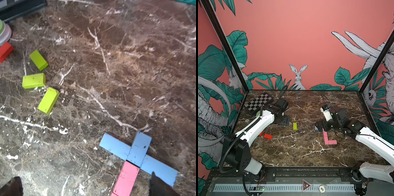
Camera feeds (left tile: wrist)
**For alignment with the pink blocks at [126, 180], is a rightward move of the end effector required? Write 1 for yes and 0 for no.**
1

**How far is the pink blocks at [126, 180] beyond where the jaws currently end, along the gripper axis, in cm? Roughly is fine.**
Around 10 centimeters

